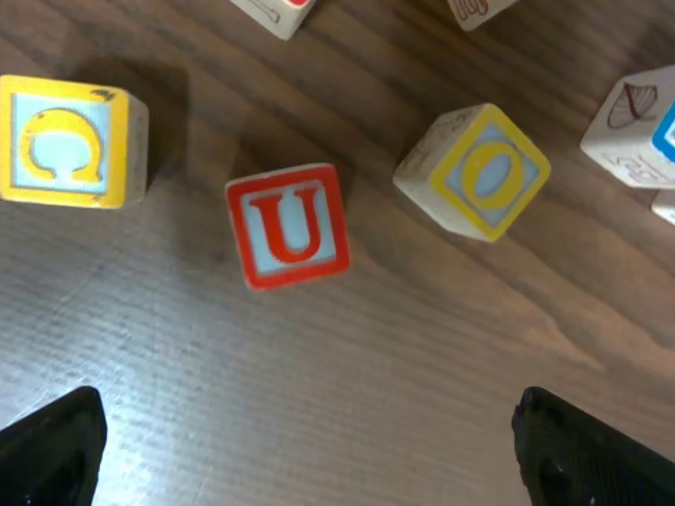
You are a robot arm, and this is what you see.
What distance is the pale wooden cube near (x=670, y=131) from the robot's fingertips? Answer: roughly 0.138 metres
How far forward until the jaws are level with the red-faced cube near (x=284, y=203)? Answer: roughly 0.044 metres
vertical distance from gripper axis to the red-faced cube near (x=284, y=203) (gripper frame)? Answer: up by 0.031 metres
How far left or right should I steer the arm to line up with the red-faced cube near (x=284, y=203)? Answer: left by 0.005 metres
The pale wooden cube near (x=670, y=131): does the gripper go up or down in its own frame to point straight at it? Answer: up
